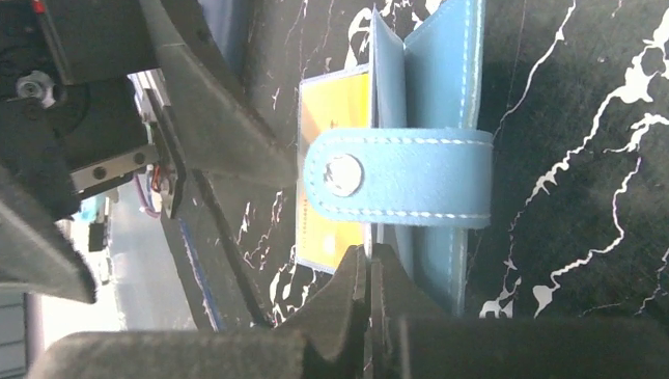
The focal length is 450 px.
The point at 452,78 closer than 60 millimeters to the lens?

No.

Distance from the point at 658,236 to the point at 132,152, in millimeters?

Approx. 222 millimeters.

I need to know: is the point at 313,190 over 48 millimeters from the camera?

Yes.

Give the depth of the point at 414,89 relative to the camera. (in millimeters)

Approx. 138 millimeters.

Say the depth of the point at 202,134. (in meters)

Approx. 0.219 meters.

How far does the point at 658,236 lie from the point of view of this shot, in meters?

Approx. 0.111 meters.

